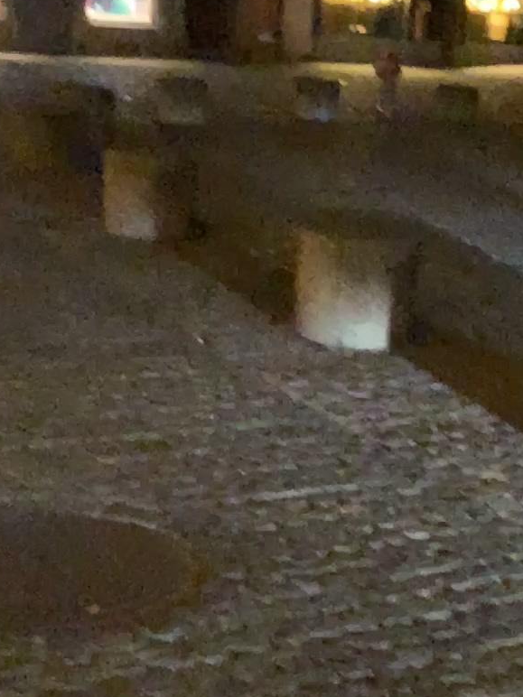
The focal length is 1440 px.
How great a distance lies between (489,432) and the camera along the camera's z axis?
474 centimetres

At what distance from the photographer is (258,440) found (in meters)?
4.46

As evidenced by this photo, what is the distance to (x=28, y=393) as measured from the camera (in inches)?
188

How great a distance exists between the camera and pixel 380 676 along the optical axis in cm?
295
